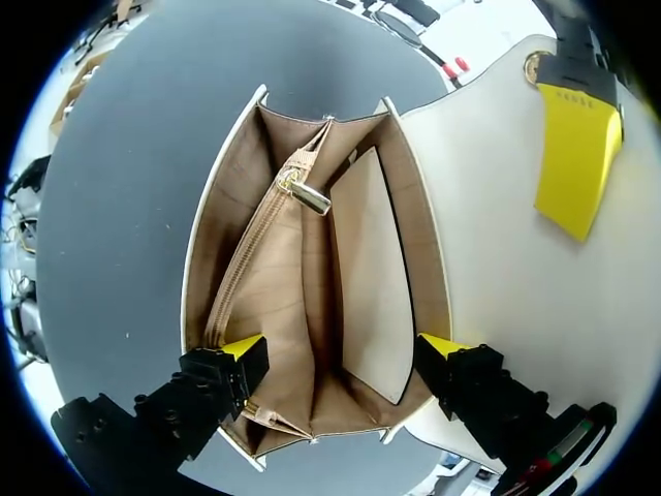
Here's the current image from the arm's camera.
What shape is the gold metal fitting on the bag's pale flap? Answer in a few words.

A round ring

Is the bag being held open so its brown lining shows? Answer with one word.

Yes

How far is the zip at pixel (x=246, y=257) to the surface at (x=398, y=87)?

Straight-line distance, the zip at pixel (x=246, y=257) to the surface at (x=398, y=87): 39.2 cm.

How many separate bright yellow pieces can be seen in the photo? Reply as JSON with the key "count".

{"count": 3}

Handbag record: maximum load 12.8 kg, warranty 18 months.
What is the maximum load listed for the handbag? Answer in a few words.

12.8 kg

